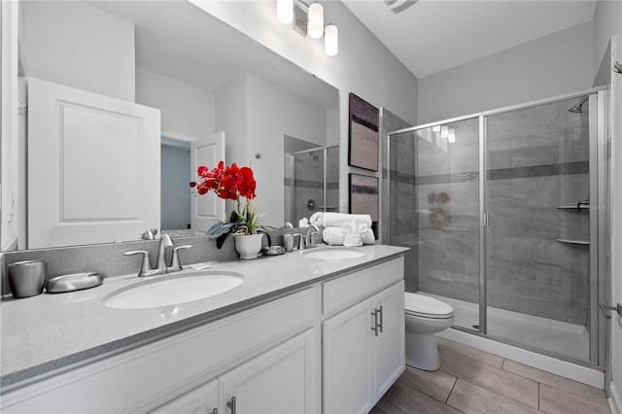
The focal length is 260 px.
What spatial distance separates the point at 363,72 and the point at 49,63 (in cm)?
211

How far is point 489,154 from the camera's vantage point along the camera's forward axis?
2.26 meters

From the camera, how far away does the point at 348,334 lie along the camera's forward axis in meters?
1.13

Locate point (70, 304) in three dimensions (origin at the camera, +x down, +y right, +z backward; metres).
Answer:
(0.25, -0.61, -0.66)

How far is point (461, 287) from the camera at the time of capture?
2.53 m

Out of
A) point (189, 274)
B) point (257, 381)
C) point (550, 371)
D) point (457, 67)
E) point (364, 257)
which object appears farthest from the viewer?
point (457, 67)

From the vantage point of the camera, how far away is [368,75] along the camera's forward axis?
2361 mm

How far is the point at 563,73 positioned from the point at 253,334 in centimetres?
333

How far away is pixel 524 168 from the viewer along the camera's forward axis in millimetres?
2307

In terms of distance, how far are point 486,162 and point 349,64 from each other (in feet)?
4.72

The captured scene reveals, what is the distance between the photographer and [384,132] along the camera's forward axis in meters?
2.57

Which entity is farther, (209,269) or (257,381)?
(209,269)

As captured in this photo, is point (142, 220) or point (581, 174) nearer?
point (142, 220)

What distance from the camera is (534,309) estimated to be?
2.30 meters

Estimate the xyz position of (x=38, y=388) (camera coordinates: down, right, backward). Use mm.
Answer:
(298, -449, -427)

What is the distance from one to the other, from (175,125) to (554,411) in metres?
2.39

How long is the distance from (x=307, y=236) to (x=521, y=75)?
107 inches

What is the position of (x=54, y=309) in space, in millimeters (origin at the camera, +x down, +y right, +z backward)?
(249, -621, -629)

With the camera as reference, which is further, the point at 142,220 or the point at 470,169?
the point at 470,169

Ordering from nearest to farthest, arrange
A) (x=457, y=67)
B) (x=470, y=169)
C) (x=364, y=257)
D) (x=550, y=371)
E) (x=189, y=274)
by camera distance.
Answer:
(x=189, y=274) → (x=364, y=257) → (x=550, y=371) → (x=470, y=169) → (x=457, y=67)

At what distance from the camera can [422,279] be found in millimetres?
2777

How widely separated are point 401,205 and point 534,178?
1.12 meters

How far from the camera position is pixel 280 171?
152cm
